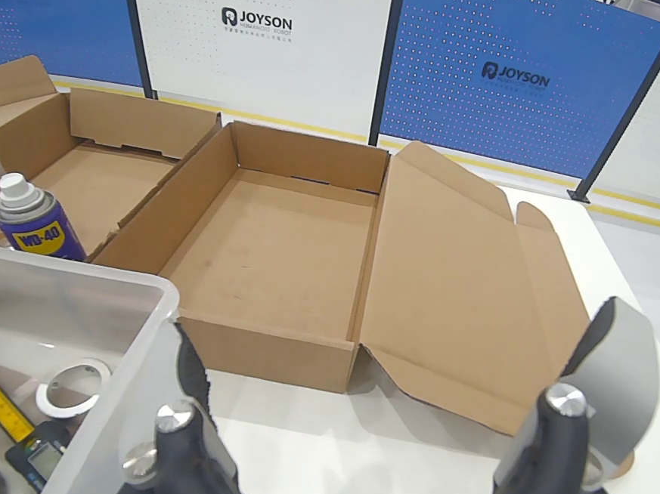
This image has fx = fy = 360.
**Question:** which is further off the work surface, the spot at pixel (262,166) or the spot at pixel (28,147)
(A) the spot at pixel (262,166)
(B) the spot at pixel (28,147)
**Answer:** (B) the spot at pixel (28,147)

